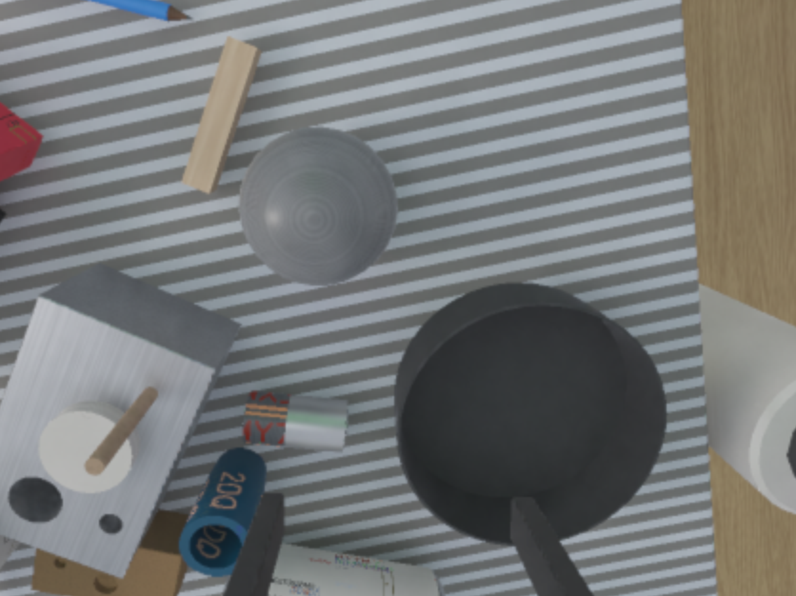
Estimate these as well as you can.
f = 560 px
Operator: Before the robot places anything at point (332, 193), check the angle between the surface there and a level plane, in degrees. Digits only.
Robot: 21
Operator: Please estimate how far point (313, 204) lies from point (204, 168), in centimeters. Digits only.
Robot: 7.5
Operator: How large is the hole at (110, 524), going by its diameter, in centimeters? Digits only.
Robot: 1.1
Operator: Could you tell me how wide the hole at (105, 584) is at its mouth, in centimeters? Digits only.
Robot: 1.2
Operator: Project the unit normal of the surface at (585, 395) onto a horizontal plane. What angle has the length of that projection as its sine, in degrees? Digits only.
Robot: 0
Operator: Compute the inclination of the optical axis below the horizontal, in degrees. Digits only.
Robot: 72
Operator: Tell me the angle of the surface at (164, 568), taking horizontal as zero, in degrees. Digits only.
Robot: 0
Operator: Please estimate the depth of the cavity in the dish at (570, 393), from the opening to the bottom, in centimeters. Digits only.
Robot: 3.5
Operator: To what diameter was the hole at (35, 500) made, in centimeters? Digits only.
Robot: 2.3
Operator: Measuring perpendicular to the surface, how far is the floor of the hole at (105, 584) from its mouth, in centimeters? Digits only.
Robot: 0.4
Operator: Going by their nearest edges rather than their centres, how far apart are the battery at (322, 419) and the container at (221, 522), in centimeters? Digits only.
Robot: 1.3
